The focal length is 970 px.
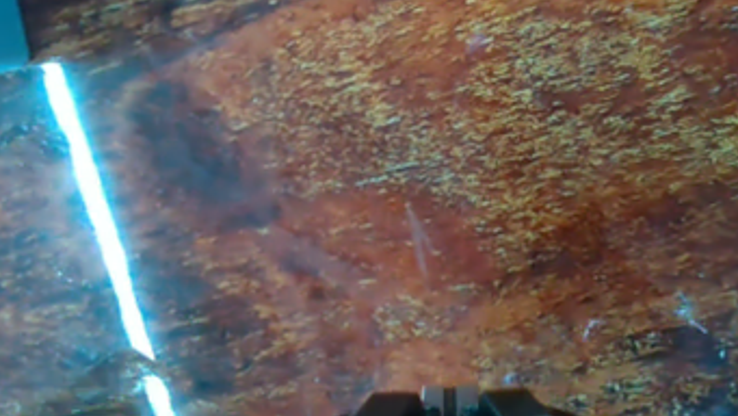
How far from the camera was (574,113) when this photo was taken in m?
0.260

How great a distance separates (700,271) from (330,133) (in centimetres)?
11.0

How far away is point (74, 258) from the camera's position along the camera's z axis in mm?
305

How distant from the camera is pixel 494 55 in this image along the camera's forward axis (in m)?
0.262

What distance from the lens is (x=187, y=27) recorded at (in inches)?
10.99

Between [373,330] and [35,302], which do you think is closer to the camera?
[373,330]

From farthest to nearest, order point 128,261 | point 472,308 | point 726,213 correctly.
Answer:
point 128,261
point 472,308
point 726,213

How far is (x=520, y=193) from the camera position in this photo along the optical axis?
0.269 metres

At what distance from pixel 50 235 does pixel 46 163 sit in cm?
2.2

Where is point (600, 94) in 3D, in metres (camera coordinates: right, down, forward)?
(0.062, -0.030, 0.257)

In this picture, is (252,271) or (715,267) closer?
(715,267)

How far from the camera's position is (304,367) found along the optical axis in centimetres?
29.6

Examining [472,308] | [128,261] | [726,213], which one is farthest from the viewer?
[128,261]

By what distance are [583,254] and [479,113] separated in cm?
4.9

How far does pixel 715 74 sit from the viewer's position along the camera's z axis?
0.249m

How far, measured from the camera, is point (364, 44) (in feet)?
0.879

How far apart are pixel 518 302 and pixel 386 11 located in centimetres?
8.9

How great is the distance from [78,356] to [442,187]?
12.5cm

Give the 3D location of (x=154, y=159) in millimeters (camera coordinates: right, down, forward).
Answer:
(-62, -14, 291)

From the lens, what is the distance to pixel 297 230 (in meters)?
0.286

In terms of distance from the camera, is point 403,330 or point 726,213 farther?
point 403,330

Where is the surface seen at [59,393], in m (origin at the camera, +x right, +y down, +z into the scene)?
(-0.094, 0.056, 0.317)

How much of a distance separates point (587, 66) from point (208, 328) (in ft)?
0.445
